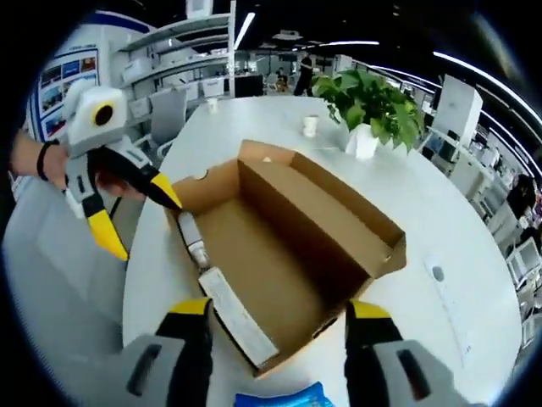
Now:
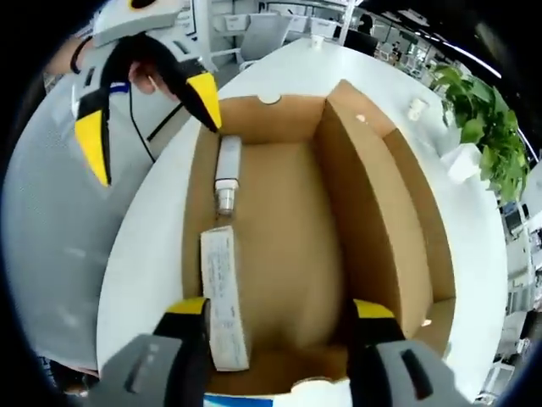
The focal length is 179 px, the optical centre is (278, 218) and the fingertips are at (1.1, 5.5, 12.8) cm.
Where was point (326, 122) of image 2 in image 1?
[244, 175]
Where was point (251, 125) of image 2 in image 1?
[197, 199]
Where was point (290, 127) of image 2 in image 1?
[222, 189]
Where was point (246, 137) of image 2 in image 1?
[195, 210]
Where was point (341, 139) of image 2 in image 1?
[260, 183]
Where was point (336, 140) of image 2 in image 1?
[257, 185]
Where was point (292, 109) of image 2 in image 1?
[219, 176]
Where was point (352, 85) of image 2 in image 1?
[251, 140]
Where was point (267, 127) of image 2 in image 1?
[208, 196]
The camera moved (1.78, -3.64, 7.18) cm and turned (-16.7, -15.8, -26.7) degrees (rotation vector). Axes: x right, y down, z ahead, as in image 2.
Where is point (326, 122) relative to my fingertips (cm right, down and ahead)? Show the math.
Same point in image 1: (244, 175)
Lens distortion: too large to triangulate
Depth by eye ≈ 20.7 cm
Right of the camera ≈ 6.3 cm
Down from the camera ≈ -12.7 cm
From the fingertips = (right, down, depth) − fingertips = (6.3, -12.7, 20.7) − (1.1, 5.5, 12.8) = (5.2, -18.2, 7.9) cm
Between the fingers? no
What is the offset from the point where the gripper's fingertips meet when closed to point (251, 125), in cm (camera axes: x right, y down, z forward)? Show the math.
Same point in image 1: (197, 199)
Lens distortion: too large to triangulate
Depth by eye ≈ 22.4 cm
Right of the camera ≈ -3.9 cm
Down from the camera ≈ -12.9 cm
From the fingertips = (right, down, depth) − fingertips = (-3.9, -12.9, 22.4) − (1.1, 5.5, 12.8) = (-5.0, -18.4, 9.6) cm
Between the fingers? no
